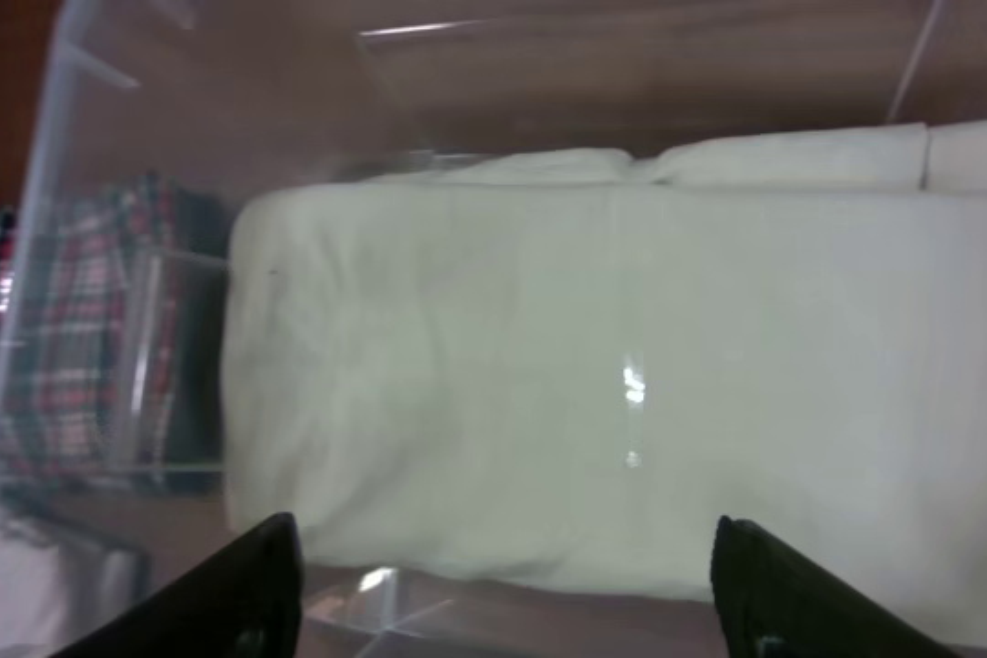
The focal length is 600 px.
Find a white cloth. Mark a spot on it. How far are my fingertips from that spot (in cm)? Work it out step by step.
Where the fingertips would meet: pixel (519, 544), depth ≈ 9.5 cm
White cloth: pixel (503, 340), depth ≈ 23.4 cm
Forward = object depth − fingertip depth = 23.4 − 9.5 = 13.9 cm
Right of the fingertips ≈ -0.7 cm
Down from the fingertips ≈ -2.9 cm
Distance = √(forward² + right² + down²) = √(13.9² + (-0.7)² + (-2.9)²) = 14.2 cm
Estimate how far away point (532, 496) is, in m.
0.224
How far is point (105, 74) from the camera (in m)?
0.215
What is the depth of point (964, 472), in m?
0.186
